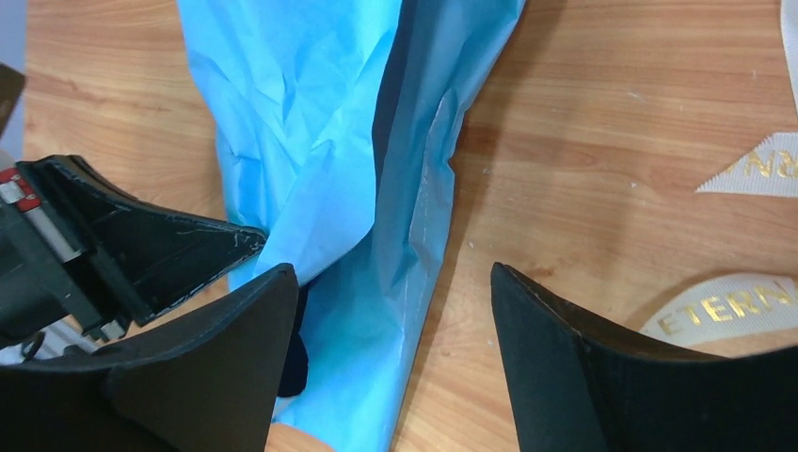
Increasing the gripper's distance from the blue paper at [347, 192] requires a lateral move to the right.
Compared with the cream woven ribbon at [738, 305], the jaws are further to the left in the image.
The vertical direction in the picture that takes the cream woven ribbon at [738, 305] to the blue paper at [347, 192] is up.
